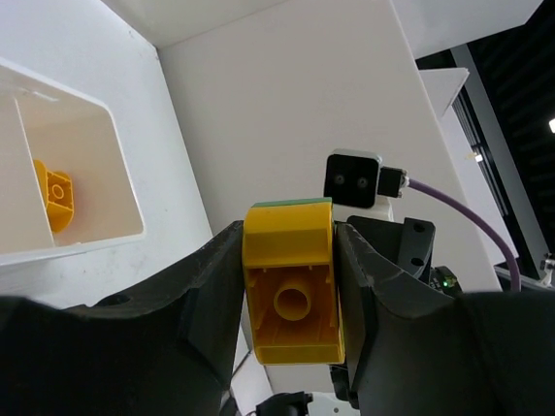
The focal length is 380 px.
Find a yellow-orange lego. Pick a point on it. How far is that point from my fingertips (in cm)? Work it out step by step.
Where the fingertips would meet: pixel (297, 229), depth ≈ 14.9 cm
Yellow-orange lego: pixel (287, 234), depth ≈ 12.8 cm
Ahead = object depth - fingertip depth = 12.8 - 14.9 = -2.1 cm
Right of the fingertips ≈ -0.2 cm
Down from the fingertips ≈ -0.1 cm
Distance = sqrt(ahead^2 + right^2 + down^2) = sqrt((-2.1)^2 + (-0.2)^2 + (-0.1)^2) = 2.1 cm
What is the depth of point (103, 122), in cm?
37.2
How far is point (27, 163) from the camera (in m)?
0.287
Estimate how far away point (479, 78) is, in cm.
343.6
